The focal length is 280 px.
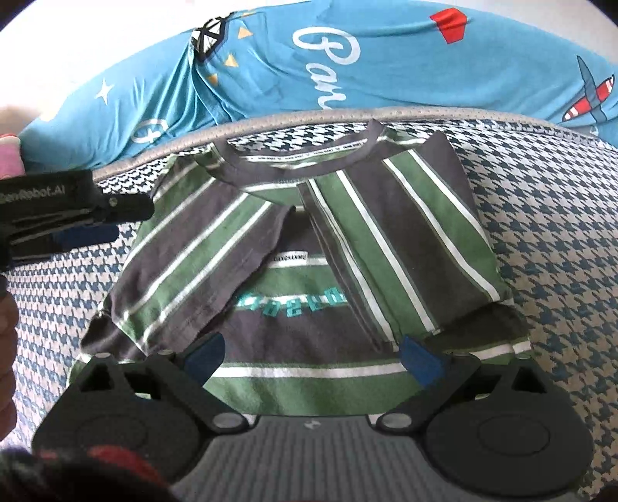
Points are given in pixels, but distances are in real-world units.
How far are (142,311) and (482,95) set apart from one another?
0.479m

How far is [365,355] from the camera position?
0.174 m

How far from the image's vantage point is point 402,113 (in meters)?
0.316

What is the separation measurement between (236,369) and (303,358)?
0.044 metres

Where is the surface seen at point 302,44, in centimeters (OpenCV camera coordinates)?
(-1.1, -28.3, 28.6)

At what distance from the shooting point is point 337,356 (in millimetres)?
177

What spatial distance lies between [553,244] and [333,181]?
0.214m

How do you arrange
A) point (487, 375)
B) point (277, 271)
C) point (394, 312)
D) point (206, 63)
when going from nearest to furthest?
1. point (487, 375)
2. point (394, 312)
3. point (277, 271)
4. point (206, 63)

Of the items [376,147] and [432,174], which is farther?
[376,147]

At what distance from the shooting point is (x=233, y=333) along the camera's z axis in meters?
0.191

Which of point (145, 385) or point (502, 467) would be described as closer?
point (502, 467)

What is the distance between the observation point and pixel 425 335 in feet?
0.550

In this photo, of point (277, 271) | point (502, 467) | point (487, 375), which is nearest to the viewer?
point (502, 467)

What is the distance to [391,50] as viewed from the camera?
28.1cm

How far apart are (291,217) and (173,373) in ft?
0.607

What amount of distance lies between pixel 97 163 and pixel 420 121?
0.524 m

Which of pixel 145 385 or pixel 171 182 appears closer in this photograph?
pixel 145 385

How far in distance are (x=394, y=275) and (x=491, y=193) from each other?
0.139 m

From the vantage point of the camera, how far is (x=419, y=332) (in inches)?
6.68

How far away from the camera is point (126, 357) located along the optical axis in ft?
0.610

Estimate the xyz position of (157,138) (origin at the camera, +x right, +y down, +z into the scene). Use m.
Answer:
(-0.238, -0.200, 0.368)

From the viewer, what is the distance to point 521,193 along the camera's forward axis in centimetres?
22.5

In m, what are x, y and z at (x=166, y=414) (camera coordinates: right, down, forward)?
(-0.033, 0.033, 0.053)
